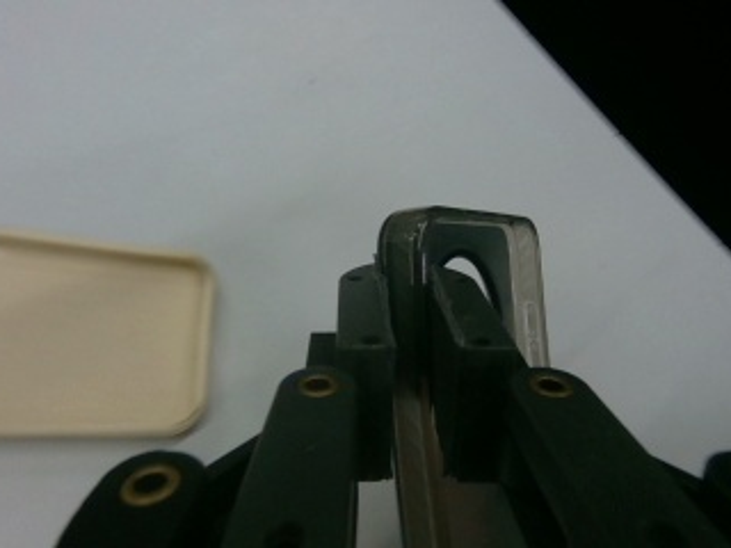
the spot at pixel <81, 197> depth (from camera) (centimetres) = 22.8
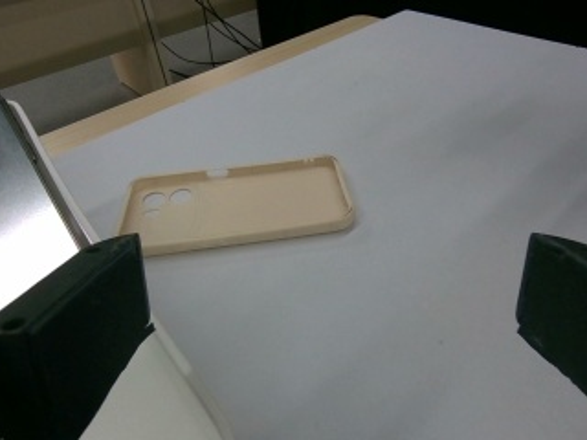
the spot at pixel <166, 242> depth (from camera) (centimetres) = 28.0
